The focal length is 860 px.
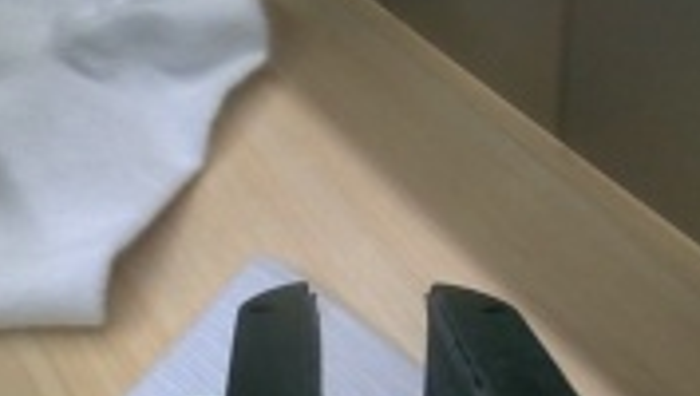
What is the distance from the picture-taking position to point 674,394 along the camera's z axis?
0.467 ft

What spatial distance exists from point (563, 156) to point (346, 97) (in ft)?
0.167

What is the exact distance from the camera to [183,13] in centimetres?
20.7

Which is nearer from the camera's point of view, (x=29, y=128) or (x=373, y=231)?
(x=373, y=231)

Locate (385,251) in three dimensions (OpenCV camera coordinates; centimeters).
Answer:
(0.7, 1.1, 17.0)

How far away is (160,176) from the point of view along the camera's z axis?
19.1 cm

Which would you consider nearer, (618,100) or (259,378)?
(259,378)

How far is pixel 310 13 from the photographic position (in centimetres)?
22.0

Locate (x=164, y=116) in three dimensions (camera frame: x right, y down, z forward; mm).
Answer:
(-44, -19, 203)

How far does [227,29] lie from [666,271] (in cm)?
11.2

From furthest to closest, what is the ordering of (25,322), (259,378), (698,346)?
(25,322)
(698,346)
(259,378)

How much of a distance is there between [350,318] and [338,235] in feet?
0.067

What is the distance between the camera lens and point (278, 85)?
0.205 m

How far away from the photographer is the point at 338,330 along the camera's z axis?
0.521 ft

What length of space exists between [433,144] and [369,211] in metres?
0.021

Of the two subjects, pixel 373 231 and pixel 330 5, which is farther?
pixel 330 5

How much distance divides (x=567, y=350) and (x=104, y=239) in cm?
9.4

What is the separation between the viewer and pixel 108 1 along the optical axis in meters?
0.219

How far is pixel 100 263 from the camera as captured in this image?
0.170 meters

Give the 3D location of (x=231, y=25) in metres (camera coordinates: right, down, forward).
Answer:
(-0.028, -0.040, 0.206)

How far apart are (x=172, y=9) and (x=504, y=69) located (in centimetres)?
8.0

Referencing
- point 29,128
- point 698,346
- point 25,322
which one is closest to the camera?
point 698,346

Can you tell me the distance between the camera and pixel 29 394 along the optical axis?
15.9 centimetres
